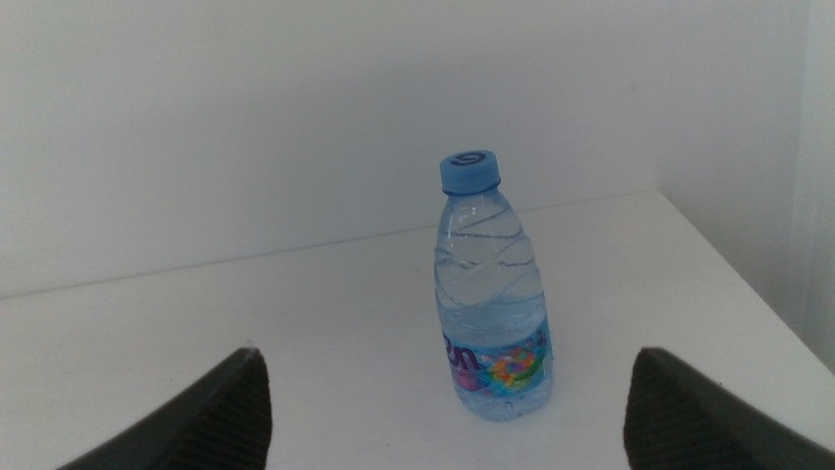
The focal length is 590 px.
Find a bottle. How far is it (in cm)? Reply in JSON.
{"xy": [488, 286], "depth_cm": 33.3}
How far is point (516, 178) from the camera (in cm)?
64.0
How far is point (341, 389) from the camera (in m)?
0.428
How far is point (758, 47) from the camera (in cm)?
57.1
